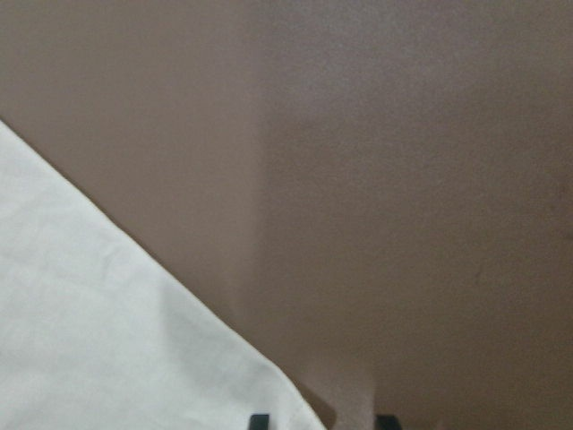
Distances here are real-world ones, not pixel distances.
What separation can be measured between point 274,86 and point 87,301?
0.119 metres

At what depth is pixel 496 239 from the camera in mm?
148

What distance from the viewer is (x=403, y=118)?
15.4cm

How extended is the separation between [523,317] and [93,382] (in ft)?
0.561

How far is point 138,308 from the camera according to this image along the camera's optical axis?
0.562 feet

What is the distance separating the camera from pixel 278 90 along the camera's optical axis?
6.40 inches

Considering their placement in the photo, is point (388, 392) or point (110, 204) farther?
point (110, 204)

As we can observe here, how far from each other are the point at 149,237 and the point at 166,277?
18 mm

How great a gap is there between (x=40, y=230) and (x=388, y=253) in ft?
0.483

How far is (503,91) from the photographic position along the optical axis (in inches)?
5.82

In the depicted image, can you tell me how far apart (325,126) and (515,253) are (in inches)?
3.24

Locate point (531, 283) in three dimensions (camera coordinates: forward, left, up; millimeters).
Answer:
(146, -86, -25)

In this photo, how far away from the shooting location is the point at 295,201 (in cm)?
16.1

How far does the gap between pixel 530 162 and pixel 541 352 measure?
6.7 centimetres

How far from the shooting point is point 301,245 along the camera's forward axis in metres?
0.161

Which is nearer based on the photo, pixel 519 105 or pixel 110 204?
pixel 519 105

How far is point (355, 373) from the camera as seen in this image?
0.514 feet

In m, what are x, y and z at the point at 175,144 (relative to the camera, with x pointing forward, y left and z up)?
(0.170, 0.046, 0.028)

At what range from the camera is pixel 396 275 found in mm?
154

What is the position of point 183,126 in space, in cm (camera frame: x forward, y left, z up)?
(17.0, 4.2, 3.6)

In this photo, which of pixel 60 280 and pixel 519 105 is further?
pixel 60 280
